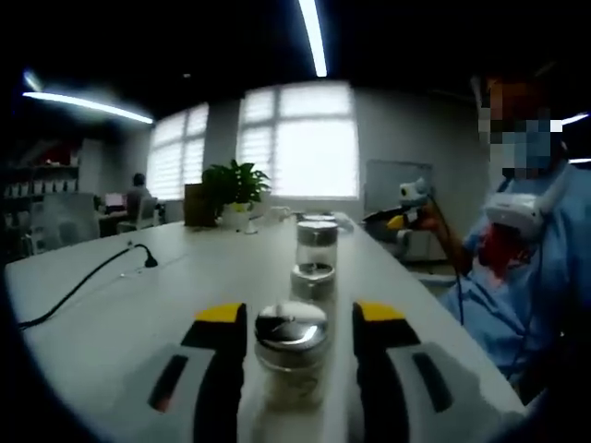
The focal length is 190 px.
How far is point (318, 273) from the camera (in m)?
0.174
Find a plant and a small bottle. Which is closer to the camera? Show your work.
Plant: at (236, 184), depth ≈ 97.0 cm
Small bottle: at (317, 235), depth ≈ 23.8 cm
Compare the depths: 23.8 < 97.0
Closer: small bottle
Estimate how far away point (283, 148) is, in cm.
259.4
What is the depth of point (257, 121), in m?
2.631
